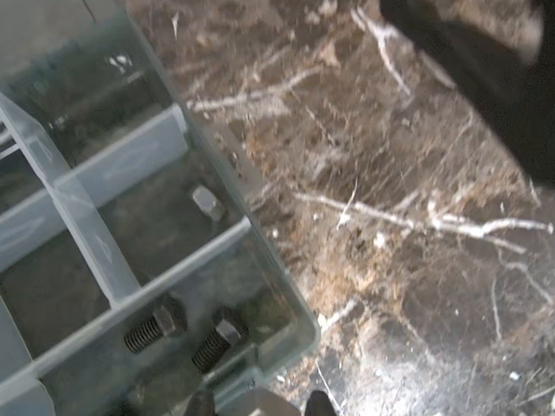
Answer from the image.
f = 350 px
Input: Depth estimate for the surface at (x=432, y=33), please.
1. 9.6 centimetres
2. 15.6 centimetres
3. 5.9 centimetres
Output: 1
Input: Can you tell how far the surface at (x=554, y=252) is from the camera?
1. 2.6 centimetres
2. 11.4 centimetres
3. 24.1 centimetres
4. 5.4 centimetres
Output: 3
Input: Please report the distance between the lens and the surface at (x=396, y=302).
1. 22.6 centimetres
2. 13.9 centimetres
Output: 1
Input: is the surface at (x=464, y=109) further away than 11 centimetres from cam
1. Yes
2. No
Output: 1
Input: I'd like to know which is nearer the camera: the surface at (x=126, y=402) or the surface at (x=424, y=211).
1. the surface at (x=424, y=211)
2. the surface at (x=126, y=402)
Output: 2
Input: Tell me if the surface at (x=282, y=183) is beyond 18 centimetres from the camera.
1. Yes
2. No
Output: 1
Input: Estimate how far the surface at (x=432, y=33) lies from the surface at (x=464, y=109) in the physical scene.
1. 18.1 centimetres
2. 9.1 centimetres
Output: 1
